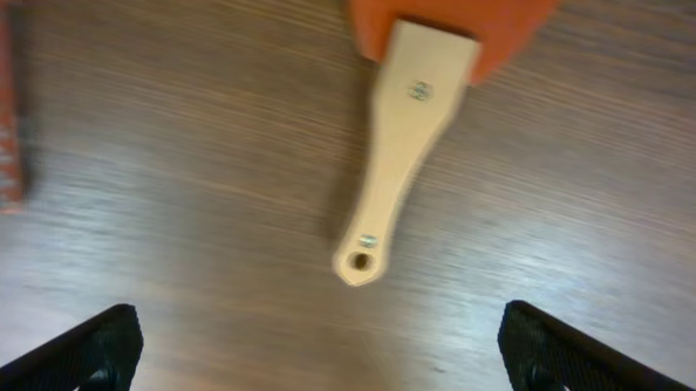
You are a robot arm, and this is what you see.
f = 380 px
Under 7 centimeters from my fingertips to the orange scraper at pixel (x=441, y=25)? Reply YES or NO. NO
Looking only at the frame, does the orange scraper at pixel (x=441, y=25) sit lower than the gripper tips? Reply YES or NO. NO.
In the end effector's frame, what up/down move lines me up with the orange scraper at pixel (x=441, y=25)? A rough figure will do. It's 6 centimeters up.
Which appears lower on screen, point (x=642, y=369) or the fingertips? Point (x=642, y=369) is lower in the photo.
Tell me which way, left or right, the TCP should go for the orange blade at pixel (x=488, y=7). That's right.
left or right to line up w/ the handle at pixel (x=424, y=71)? Should be right.
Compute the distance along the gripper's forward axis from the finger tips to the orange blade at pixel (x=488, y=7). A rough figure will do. About 10 centimeters.
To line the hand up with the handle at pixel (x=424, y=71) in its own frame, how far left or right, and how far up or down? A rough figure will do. Move the gripper 4 centimeters right and 5 centimeters up.
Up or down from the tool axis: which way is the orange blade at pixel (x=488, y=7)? Move the gripper up.
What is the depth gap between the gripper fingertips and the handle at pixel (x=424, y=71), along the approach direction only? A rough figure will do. Roughly 9 centimeters.
